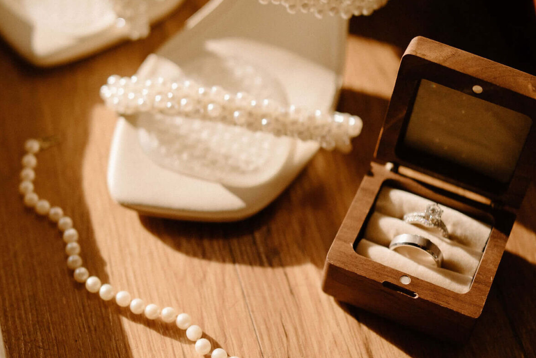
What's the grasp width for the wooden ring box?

5.4 centimeters

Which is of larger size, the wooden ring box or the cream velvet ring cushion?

the wooden ring box

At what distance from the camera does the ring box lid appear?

33.6 centimeters

